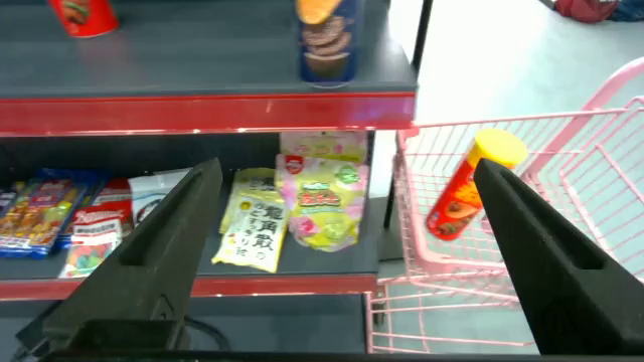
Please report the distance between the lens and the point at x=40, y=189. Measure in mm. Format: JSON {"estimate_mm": 776}
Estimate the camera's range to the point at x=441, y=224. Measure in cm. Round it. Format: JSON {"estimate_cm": 57}
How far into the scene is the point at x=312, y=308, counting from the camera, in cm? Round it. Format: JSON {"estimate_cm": 100}
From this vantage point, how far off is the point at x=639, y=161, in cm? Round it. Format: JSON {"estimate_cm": 160}
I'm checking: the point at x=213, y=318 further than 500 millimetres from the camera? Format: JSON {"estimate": true}
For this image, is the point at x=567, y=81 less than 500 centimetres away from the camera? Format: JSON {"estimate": true}
